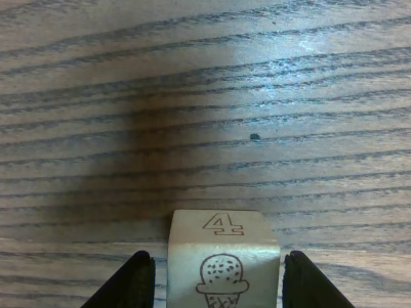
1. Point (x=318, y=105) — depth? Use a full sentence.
From the lens, point (x=318, y=105) is about 11.2 centimetres away.
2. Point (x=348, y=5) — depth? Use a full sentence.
From the lens, point (x=348, y=5) is about 10.7 centimetres away.
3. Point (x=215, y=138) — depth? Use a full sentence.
From the lens, point (x=215, y=138) is about 11.3 centimetres away.
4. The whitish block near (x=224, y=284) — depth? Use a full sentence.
From the lens, the whitish block near (x=224, y=284) is about 8.8 centimetres away.
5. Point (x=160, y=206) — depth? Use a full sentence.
From the lens, point (x=160, y=206) is about 11.6 centimetres away.
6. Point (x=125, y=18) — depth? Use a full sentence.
From the lens, point (x=125, y=18) is about 10.7 centimetres away.
